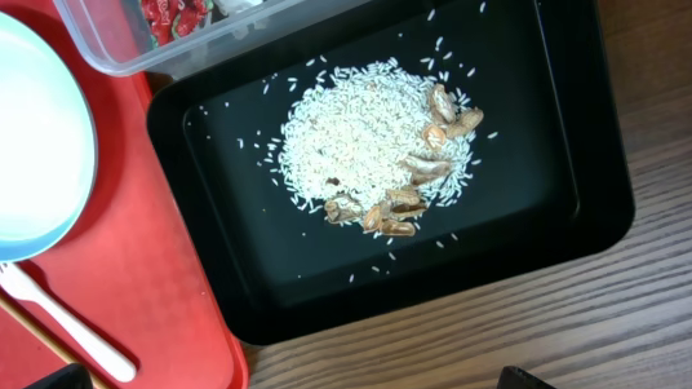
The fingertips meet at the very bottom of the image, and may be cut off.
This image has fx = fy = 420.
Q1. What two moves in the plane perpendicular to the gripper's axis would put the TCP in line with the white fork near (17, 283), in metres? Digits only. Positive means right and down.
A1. -0.227, 0.109

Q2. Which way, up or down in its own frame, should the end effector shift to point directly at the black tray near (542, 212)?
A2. down

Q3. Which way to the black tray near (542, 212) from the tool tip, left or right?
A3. right

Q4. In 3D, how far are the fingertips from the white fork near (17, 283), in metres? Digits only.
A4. 0.333

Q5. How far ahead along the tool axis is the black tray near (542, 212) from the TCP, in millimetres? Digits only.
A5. 199

